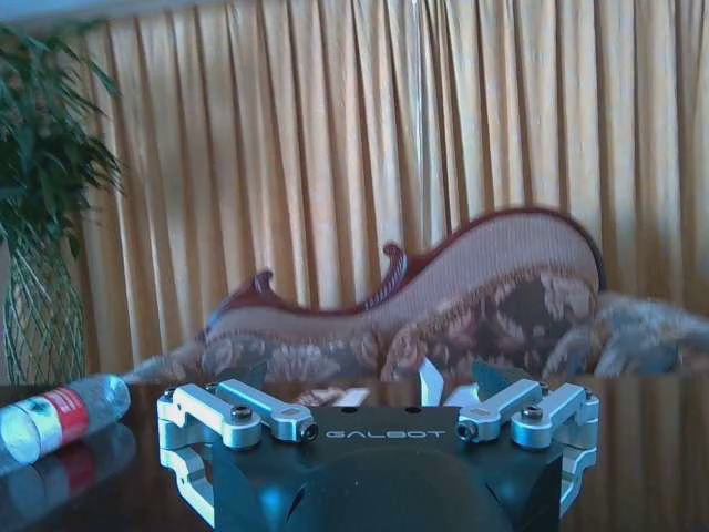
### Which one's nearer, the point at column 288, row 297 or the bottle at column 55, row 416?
bottle at column 55, row 416

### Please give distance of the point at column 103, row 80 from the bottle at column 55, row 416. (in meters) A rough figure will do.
2.1

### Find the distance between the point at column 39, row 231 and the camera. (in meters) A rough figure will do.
1.9

